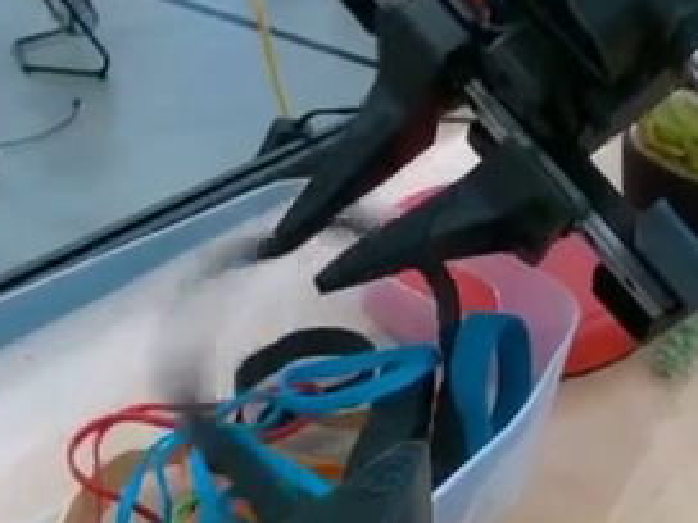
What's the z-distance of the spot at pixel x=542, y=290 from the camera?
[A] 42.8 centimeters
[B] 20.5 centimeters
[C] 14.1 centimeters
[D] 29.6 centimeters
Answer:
D
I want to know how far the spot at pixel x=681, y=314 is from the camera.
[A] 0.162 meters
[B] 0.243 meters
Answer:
B
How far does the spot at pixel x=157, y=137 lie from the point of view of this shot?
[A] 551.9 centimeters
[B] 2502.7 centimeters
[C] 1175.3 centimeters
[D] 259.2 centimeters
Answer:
D
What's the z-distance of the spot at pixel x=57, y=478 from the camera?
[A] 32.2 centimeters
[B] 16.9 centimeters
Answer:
A
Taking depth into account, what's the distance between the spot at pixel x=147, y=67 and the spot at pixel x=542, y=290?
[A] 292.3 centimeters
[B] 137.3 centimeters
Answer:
A
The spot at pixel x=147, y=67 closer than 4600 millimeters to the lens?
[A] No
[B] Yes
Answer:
B
